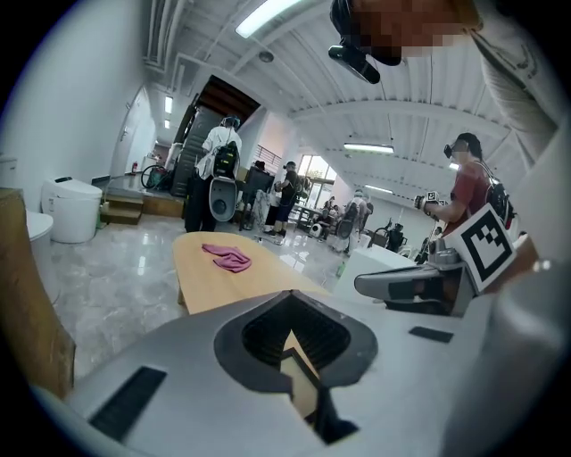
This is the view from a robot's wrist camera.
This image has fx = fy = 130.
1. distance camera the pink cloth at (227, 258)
0.51 m.
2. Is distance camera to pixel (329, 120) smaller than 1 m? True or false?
False.
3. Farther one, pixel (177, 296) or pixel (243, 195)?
Pixel (243, 195).
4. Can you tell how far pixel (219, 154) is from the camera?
1.24 m.
